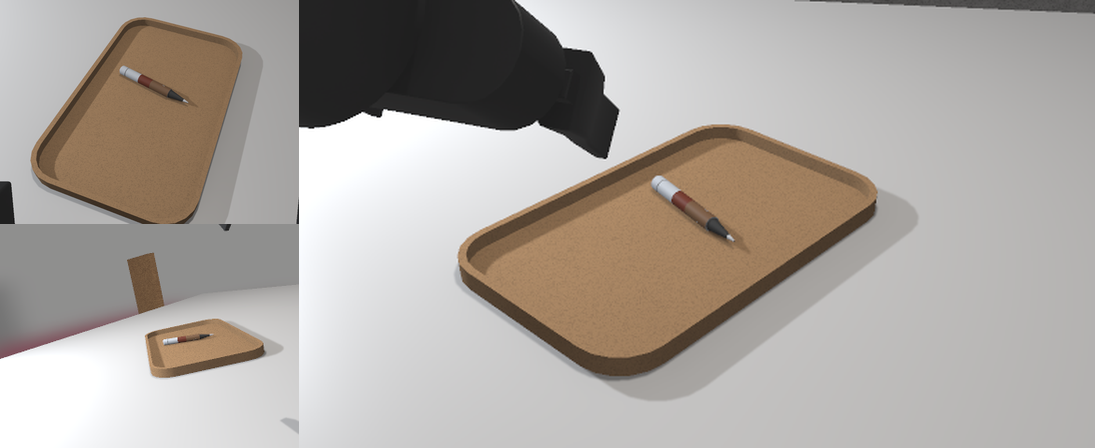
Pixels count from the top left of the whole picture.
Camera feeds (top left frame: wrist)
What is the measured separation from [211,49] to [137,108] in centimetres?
13.5

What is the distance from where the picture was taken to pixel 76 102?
13.58 inches

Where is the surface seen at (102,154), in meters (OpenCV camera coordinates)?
(-0.045, 0.041, 0.305)

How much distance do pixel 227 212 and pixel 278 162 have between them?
75mm

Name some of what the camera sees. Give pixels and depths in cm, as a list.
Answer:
- tray [141,128]: 32.5 cm
- pen [150,83]: 35.1 cm

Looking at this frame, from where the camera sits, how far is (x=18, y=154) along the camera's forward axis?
30.8 cm

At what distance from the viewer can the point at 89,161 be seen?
30.1 cm

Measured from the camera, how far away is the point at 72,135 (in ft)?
1.047

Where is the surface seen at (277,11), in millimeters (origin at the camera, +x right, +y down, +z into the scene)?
(188, -147, 461)

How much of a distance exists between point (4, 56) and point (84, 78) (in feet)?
0.378

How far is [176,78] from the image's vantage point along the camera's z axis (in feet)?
1.212

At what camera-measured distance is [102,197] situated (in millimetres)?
269

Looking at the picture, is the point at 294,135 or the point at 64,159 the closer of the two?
the point at 64,159

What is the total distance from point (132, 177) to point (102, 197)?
0.035 metres

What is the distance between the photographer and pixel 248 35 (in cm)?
42.5

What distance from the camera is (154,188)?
285 millimetres

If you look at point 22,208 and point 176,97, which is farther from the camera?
point 176,97
